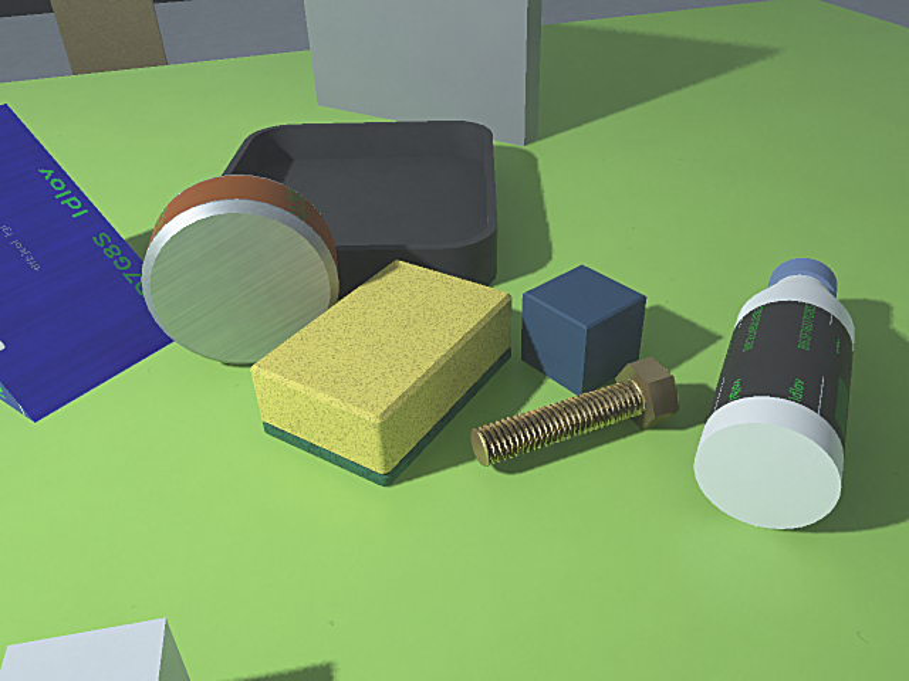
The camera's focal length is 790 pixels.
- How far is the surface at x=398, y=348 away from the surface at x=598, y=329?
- 8.4 centimeters.
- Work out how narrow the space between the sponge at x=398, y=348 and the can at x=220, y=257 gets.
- 0.5 centimeters.
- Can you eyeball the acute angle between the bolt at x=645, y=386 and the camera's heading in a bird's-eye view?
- 68 deg.
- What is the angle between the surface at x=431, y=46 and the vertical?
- 0 deg.
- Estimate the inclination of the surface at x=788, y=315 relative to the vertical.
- 80 deg.
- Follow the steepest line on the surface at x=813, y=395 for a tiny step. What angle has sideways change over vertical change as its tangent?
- 68 deg.
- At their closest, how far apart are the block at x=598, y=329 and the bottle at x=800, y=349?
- 3.8 centimeters.
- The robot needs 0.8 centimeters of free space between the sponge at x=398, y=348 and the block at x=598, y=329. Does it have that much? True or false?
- False.
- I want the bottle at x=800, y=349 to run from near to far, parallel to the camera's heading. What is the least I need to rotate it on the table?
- 26 deg.
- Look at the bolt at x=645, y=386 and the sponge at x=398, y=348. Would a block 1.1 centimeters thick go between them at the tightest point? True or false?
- True.
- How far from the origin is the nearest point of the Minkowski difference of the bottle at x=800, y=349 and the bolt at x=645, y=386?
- 1.4 centimeters.
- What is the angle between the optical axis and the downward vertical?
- 55 deg.
